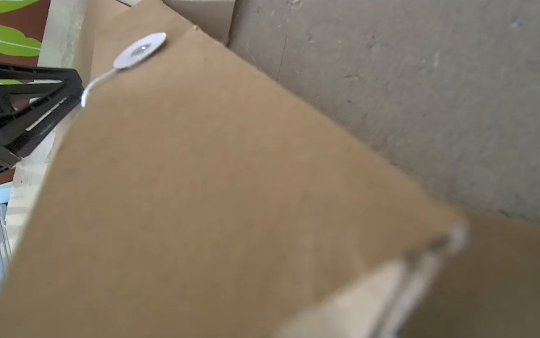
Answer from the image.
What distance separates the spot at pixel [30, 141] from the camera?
approx. 0.232 m

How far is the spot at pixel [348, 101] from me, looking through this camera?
approx. 0.115 m

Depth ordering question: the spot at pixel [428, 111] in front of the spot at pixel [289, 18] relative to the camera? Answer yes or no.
yes

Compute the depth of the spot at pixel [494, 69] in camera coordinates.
approx. 0.090 m

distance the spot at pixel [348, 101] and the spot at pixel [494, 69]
approx. 0.046 m

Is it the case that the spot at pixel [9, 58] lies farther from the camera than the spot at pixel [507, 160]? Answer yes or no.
yes

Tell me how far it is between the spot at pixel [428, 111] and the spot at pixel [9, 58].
approx. 0.584 m

